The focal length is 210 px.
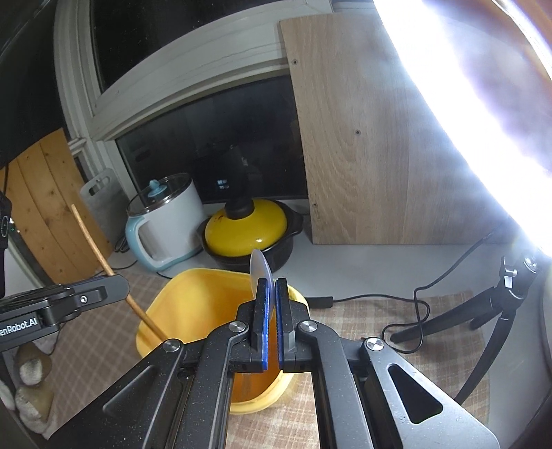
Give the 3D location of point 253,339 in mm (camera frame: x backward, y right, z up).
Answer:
(-74, -7, -42)

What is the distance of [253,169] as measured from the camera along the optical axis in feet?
1.595

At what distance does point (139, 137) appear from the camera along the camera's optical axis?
49.3 centimetres

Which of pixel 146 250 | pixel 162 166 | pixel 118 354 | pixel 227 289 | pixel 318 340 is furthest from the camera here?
pixel 162 166

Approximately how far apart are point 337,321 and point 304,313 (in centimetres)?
21.1

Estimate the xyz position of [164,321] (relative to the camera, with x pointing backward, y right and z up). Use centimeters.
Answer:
(-17.5, -10.5, -8.9)

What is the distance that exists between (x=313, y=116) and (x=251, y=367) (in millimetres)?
315

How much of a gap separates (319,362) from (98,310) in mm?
536

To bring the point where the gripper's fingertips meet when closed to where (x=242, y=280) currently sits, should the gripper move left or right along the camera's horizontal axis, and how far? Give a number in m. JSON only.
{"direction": "left", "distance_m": 0.028}

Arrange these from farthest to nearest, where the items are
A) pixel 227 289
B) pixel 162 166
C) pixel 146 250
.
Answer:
pixel 162 166
pixel 146 250
pixel 227 289

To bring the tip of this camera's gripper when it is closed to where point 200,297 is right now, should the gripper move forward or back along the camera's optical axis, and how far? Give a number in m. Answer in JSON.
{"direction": "forward", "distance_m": 0.080}

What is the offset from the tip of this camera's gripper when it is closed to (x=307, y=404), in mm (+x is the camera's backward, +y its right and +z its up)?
(-54, 41, -167)

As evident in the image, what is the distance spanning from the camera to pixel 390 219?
330 millimetres

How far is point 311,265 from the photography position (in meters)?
0.365

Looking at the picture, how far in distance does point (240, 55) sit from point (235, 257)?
340 mm

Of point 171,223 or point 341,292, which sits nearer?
point 341,292

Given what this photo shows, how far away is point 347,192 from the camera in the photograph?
33.0cm

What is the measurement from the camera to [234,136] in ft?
1.451

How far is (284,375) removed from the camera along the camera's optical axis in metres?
0.112

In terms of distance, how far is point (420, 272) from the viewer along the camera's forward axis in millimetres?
290

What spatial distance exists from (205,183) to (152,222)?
222 millimetres

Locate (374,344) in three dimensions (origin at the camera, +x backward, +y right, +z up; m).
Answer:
(-0.064, 0.038, -0.043)

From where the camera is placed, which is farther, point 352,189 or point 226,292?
point 352,189

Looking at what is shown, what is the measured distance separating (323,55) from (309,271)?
34.9 centimetres

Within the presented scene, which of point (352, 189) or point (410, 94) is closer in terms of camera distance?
point (410, 94)

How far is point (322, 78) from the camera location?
9.67 inches

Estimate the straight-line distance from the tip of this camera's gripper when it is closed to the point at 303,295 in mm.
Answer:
205
